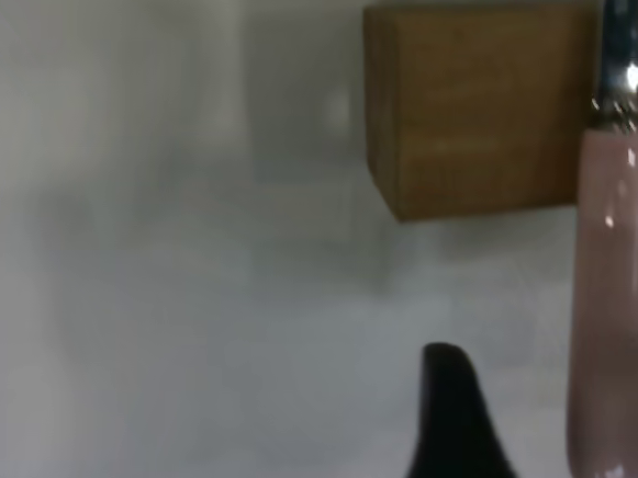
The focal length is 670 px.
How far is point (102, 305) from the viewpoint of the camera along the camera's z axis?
14.7cm

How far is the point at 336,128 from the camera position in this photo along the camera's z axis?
13.7 centimetres

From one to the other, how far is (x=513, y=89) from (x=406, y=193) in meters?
0.02

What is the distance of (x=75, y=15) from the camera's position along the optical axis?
0.12m

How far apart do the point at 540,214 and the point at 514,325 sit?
1.10 inches

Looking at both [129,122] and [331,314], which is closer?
[129,122]

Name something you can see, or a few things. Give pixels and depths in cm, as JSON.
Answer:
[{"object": "pink spoon", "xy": [607, 310], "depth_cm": 10.1}]

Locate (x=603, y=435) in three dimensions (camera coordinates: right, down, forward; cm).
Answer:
(4.4, 3.1, 10.4)

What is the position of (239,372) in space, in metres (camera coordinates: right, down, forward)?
(-0.018, 0.031, 0.156)

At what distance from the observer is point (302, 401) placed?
0.16 meters

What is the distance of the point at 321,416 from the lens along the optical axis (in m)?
0.16

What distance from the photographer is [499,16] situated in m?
0.10

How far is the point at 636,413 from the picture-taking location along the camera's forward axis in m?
0.10

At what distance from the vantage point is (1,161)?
13.3cm

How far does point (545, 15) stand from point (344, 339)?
0.08 meters

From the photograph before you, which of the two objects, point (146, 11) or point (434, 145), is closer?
point (434, 145)

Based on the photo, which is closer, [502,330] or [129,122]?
[129,122]

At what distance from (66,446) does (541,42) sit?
0.438 feet
